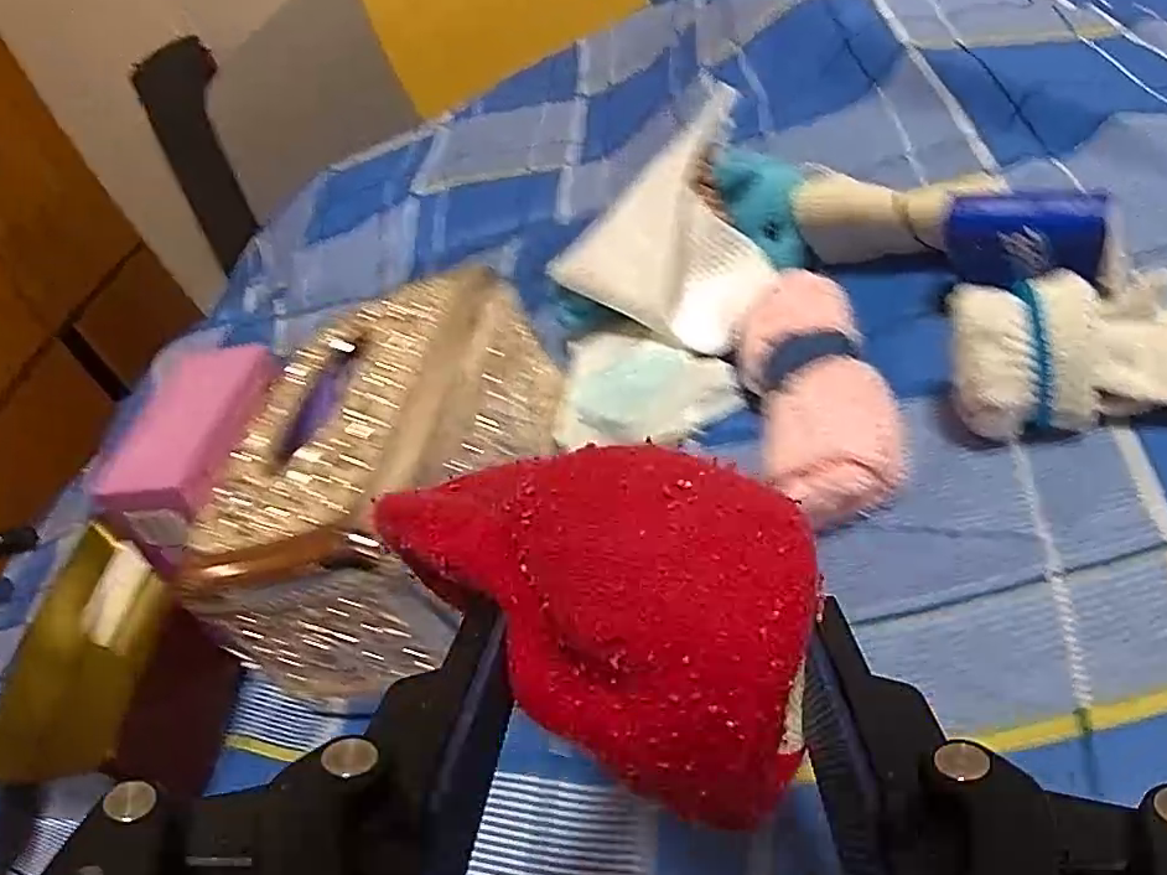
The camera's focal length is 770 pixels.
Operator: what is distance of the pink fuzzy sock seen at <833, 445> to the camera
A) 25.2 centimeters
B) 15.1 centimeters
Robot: A
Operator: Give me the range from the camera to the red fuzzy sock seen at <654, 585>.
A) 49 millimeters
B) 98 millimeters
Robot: B
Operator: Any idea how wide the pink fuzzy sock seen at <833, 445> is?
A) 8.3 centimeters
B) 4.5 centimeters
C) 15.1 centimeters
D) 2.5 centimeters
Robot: B
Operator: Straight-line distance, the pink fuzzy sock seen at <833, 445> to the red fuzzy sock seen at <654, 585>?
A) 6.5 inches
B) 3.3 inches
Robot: A
